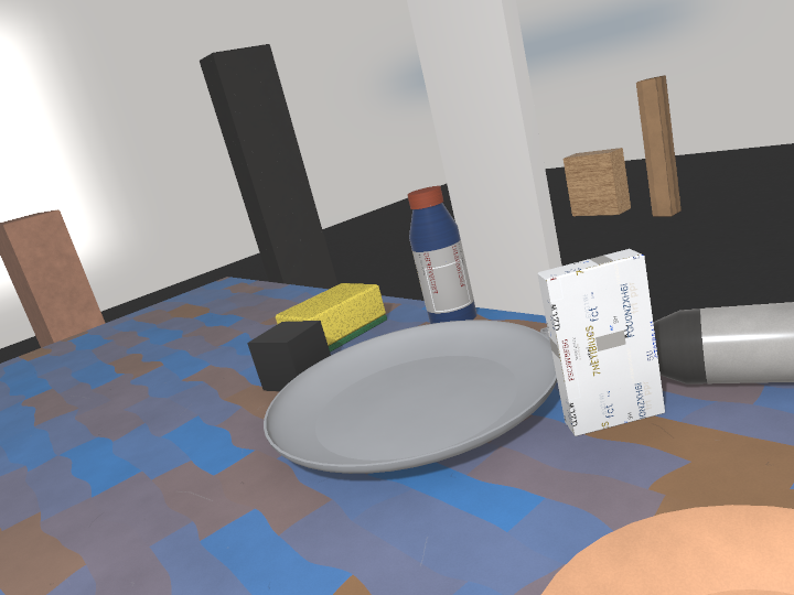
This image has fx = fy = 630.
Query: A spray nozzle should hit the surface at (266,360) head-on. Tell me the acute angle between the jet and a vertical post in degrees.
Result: 90 degrees
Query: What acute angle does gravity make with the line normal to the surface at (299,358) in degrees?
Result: 90 degrees
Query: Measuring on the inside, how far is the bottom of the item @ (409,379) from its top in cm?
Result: 1.7 cm
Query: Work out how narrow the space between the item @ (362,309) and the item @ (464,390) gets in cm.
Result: 5.5 cm
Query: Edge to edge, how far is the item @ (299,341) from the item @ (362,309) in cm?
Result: 1.9 cm
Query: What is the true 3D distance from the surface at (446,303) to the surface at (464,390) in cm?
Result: 13.7 cm
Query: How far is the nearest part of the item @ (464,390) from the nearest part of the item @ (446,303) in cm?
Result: 3.5 cm
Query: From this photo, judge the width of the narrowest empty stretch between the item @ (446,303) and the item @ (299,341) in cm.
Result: 10.0 cm
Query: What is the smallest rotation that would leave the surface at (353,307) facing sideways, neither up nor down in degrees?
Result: 0 degrees
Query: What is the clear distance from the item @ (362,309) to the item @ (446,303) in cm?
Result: 5.3 cm
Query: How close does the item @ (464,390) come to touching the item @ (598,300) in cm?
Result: 0.8 cm
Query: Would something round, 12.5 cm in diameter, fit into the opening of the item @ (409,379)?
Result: yes
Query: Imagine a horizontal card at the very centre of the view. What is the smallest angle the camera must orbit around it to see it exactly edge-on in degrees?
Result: 16 degrees
